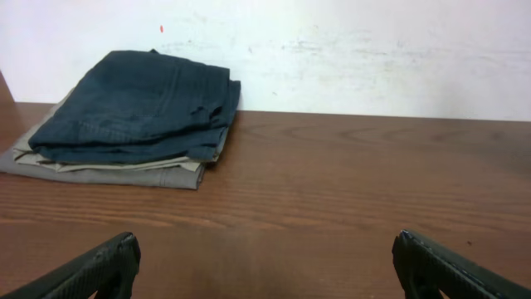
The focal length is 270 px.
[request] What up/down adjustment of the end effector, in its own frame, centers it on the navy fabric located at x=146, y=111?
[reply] down: 2.1 in
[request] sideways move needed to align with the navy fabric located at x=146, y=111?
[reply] left: 7.2 in
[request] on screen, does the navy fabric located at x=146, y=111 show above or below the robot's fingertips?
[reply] above
